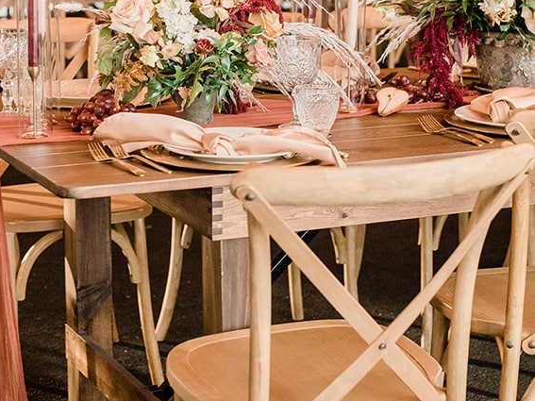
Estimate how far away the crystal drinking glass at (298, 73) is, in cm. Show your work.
Endpoints: (295, 34), (295, 121)
True size: about 17.7 cm
Size in pixels = 121 - 34 = 87 px
Focal length: about 1210 px
Depth = focal length * true size / size in pixels = 1210 * 17.7 / 87 = 246.2 cm
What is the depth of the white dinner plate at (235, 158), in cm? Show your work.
Endpoints: (169, 154), (290, 155)
True size: about 21.5 cm
Size in pixels = sqrt((290 - 169)^2 + (155 - 154)^2) = 121 px
Depth = focal length * true size / size in pixels = 1210 * 21.5 / 121 = 215.0 cm
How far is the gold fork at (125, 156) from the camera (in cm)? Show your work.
Endpoints: (106, 155), (169, 169)
True size: about 11.9 cm
Size in pixels = sqrt((169 - 106)^2 + (169 - 155)^2) = 65 px
Depth = focal length * true size / size in pixels = 1210 * 11.9 / 65 = 221.5 cm
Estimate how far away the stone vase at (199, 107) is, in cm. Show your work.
Endpoints: (180, 115), (214, 115)
True size: about 7.0 cm
Size in pixels = 214 - 180 = 34 px
Depth = focal length * true size / size in pixels = 1210 * 7.0 / 34 = 249.1 cm
